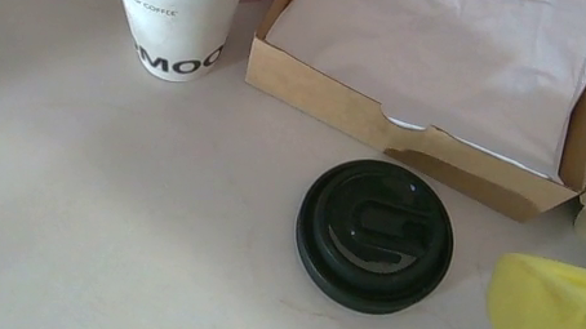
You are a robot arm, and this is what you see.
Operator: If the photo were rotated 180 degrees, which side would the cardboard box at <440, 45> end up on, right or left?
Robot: left
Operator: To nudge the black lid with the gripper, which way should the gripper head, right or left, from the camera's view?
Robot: right
